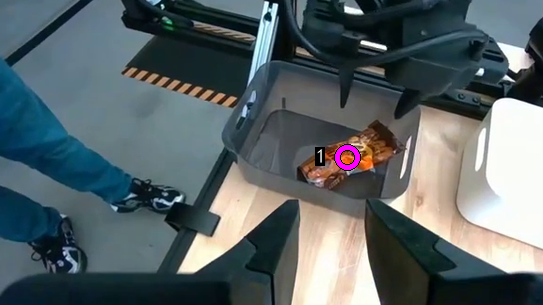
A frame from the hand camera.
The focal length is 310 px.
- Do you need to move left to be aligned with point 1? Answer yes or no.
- No
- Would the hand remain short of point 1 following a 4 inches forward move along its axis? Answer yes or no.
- Yes
